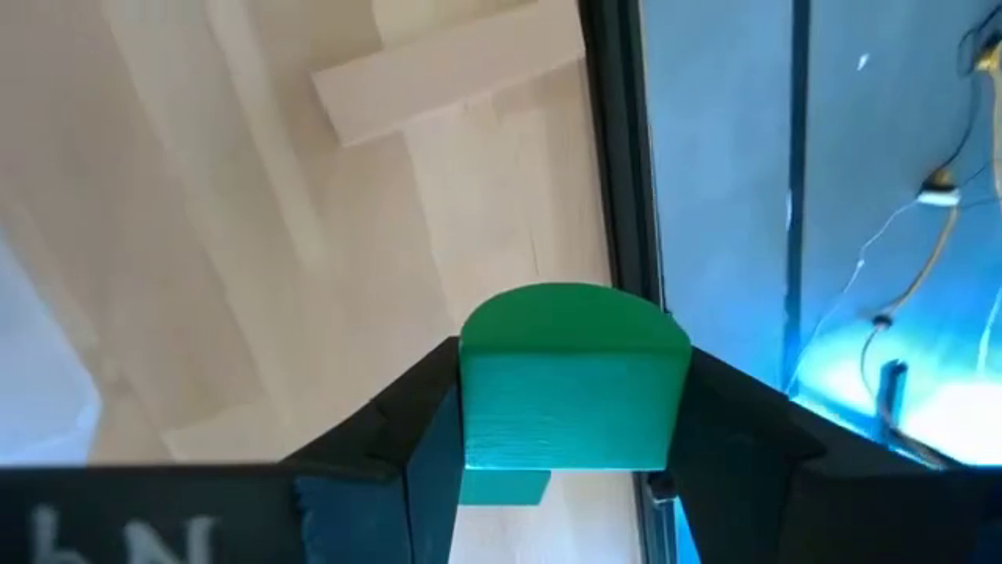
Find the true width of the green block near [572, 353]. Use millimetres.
Width-wise, the green block near [572, 353] comes in at 38 millimetres.
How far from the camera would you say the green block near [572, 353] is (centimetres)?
The depth of the green block near [572, 353] is 8.7 centimetres.
